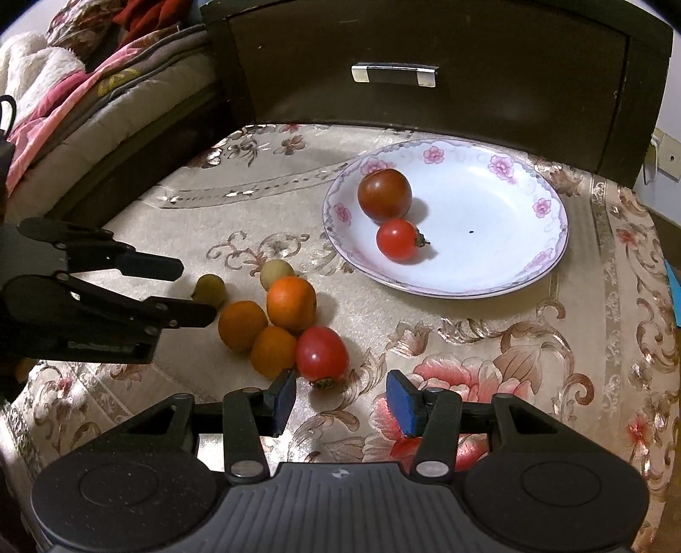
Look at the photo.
In this wrist-camera shot, is the white floral plate located at (490, 218) to the right or the left of the dark red tomato located at (384, 192)?
(1) left
(2) right
=> 2
From the small red tomato located at (322, 360), is the dark red tomato located at (384, 192) down or up in the frame?
(1) down
(2) up
=> 2
Toward the small red tomato located at (322, 360) in the image: is the white floral plate located at (490, 218) moved up or down?
(1) down
(2) up
=> 1
Is the dark red tomato located at (384, 192) on the right-hand or left-hand side of the pale round fruit located at (275, 269) in this picture?
(1) left
(2) right
=> 2
Taking the white floral plate located at (490, 218) as the fixed target, in which direction, right or left, must the small red tomato located at (322, 360) travel within the frame?
(1) left
(2) right
=> 2
If the pale round fruit located at (275, 269) is your reference, is the small red tomato located at (322, 360) up or down in this image?
(1) down
(2) up
=> 1
Looking at the gripper camera image, is the small red tomato located at (322, 360) wider than 0.5 in?
(1) No
(2) Yes
=> 2
